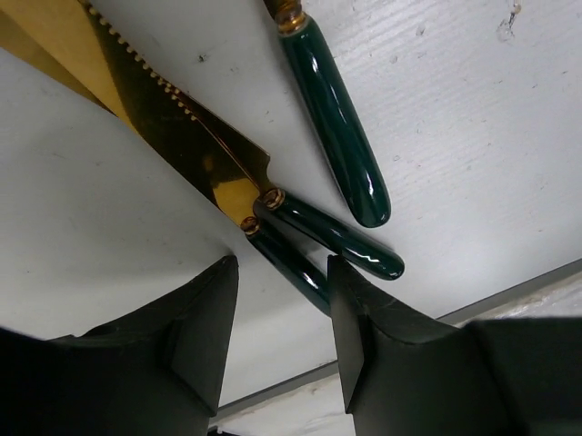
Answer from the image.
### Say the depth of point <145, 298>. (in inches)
6.1 inches

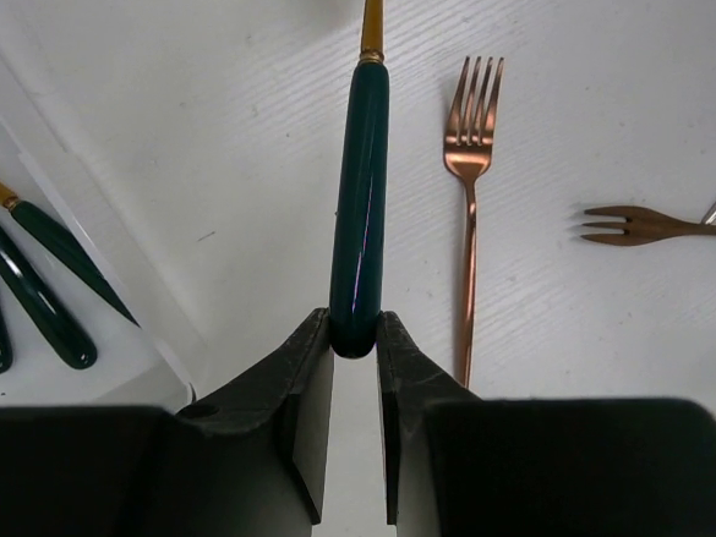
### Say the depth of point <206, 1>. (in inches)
8.8 inches

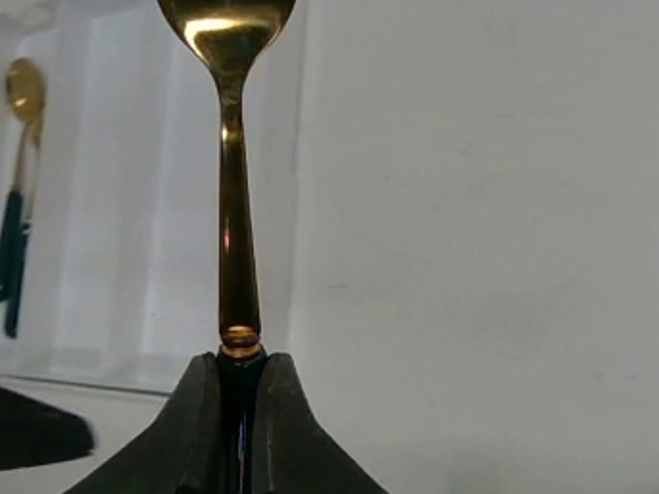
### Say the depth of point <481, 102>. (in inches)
15.8 inches

